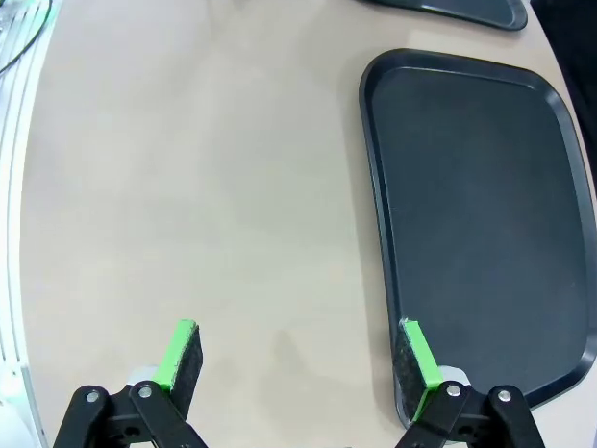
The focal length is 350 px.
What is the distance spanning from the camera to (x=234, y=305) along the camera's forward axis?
24.5 cm

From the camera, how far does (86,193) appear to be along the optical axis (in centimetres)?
24.4

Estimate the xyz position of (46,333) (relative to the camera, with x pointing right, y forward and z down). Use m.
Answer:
(-0.208, 0.223, 0.089)

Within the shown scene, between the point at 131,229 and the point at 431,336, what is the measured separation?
0.25 m

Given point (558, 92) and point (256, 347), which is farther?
point (558, 92)

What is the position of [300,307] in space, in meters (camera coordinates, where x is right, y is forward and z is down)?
(0.001, 0.250, 0.061)

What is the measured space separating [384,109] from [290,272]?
0.16 m

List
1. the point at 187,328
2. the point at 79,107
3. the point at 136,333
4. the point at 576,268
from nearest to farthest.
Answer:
the point at 187,328, the point at 136,333, the point at 79,107, the point at 576,268

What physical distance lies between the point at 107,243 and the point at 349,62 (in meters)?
0.26

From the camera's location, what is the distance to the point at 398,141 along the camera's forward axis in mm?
275

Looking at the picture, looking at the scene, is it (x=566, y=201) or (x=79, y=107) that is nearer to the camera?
(x=79, y=107)

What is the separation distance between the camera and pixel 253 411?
23.3 centimetres

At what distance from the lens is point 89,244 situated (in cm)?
23.9

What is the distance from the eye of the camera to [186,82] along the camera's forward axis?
26.7 cm

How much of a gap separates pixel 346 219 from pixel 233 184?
90 millimetres

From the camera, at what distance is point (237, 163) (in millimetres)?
261

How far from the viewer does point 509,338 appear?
260 mm

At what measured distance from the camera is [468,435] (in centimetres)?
8.9

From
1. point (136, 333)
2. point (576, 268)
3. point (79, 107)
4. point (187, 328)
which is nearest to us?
point (187, 328)

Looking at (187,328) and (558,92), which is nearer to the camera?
(187,328)

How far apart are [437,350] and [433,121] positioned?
0.19m

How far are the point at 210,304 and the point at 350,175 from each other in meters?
0.14

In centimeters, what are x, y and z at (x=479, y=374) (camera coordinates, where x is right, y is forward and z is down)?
(15.6, 25.2, 12.9)
